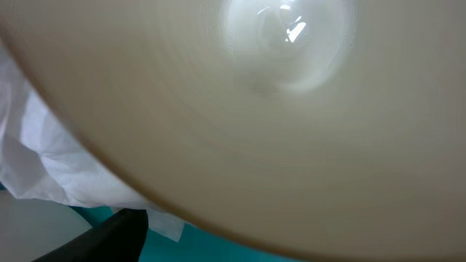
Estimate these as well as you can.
For alignment with the white napkin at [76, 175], the direction of travel is left.
